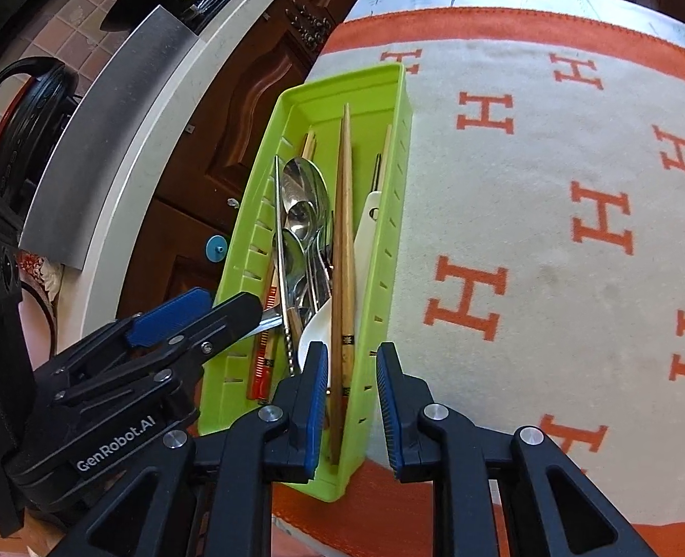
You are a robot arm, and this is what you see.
Looking through the camera, point 332,38 is about 323 mm away.
As far as I can tell, point 357,106 is 248 mm from the camera.
Between point 209,425 and point 258,198, the more distant from the lens is point 258,198.
Between point 141,287 and point 403,116, the more distant from the lens is point 141,287.
